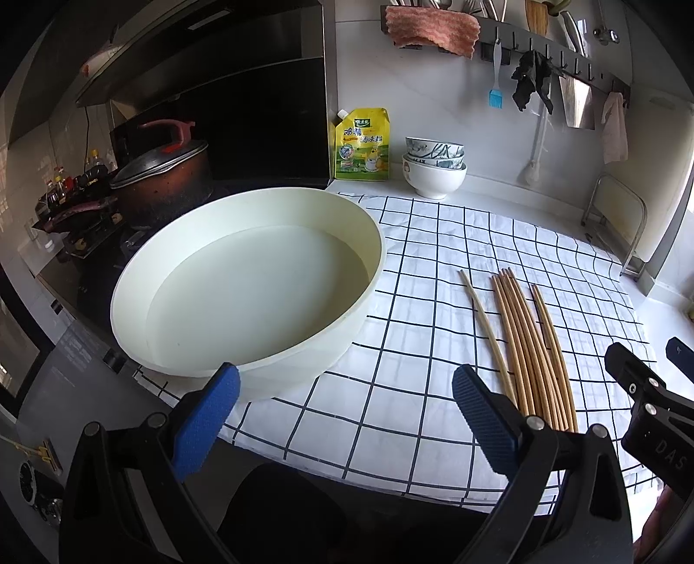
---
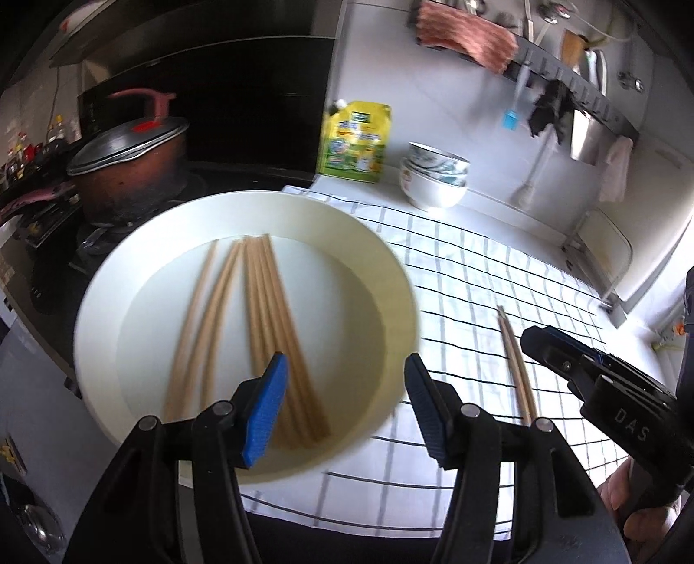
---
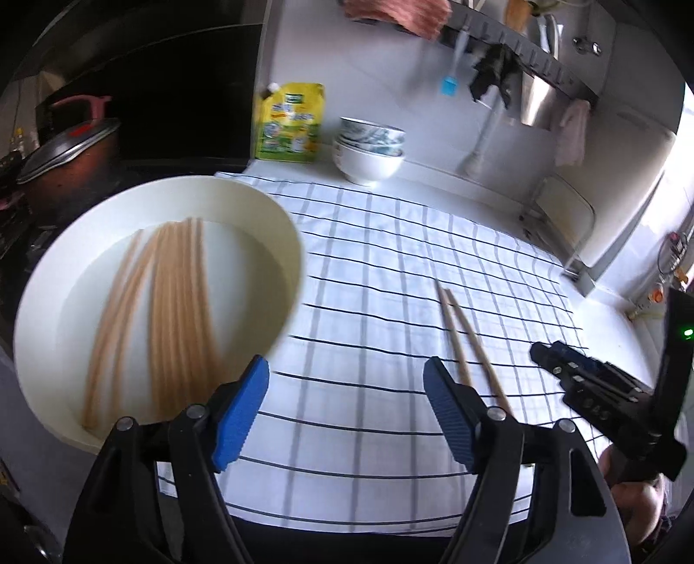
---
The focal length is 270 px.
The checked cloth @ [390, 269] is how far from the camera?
approximately 322mm
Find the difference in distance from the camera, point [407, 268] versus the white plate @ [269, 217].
approximately 84mm
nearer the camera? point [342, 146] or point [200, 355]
point [200, 355]
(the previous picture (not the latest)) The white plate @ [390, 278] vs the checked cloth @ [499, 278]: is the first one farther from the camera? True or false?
false
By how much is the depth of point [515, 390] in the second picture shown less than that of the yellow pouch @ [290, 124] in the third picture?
205mm
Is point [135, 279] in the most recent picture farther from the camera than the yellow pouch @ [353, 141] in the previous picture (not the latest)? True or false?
false
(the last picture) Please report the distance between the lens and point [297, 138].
approximately 464mm
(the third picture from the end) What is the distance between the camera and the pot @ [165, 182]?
approximately 298mm
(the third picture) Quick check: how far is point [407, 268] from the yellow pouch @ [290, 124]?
approximately 378mm
